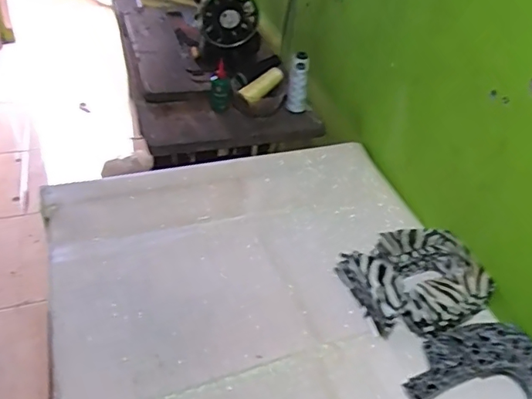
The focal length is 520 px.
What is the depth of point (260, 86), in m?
1.14
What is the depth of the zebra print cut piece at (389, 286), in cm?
77.7
